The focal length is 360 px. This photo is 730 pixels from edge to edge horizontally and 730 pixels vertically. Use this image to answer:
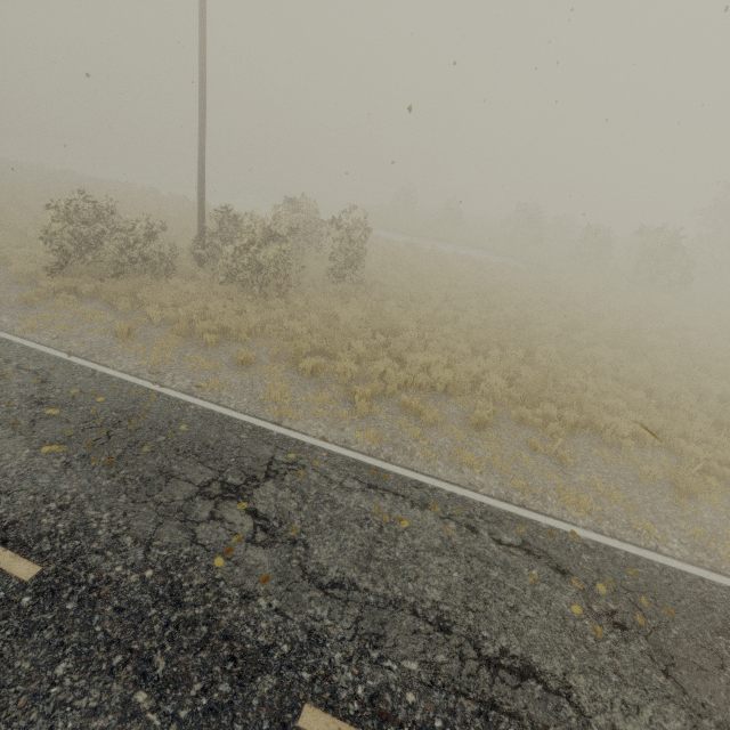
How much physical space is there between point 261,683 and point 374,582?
162 cm

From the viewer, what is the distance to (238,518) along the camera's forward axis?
5.29 metres

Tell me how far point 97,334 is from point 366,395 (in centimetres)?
736

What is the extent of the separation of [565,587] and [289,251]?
11.8m

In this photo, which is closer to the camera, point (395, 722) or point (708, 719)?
point (395, 722)

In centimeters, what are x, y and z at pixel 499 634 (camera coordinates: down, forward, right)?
(325, 439, 161)

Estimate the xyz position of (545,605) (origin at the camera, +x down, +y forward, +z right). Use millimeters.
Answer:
(3155, 4797, 2376)

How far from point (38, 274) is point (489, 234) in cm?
2880

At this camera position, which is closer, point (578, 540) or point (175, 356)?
point (578, 540)

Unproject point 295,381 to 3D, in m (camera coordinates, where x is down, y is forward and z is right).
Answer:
(0.40, 8.94, -1.69)

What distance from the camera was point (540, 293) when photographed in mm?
17266

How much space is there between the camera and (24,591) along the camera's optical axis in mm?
4145

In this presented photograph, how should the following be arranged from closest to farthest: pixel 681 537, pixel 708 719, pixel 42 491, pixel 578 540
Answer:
pixel 708 719
pixel 42 491
pixel 578 540
pixel 681 537

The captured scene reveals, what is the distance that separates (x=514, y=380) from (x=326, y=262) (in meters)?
11.1

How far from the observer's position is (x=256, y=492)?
574 cm

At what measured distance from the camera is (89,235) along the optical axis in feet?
41.5

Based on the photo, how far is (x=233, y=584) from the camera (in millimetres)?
4492

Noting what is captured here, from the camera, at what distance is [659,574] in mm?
5469

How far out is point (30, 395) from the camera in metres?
6.99

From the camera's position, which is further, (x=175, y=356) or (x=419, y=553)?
(x=175, y=356)

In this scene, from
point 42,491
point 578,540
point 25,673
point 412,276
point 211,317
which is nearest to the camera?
point 25,673
